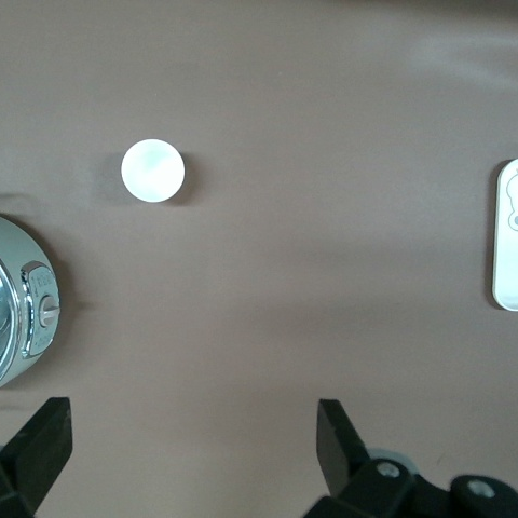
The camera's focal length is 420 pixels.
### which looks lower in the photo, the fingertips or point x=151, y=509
Point x=151, y=509

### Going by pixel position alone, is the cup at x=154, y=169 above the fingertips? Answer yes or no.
Yes

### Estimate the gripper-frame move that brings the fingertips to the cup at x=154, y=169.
7.3 cm left, 14.8 cm up and 38.1 cm forward

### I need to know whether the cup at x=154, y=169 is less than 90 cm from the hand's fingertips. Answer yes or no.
Yes

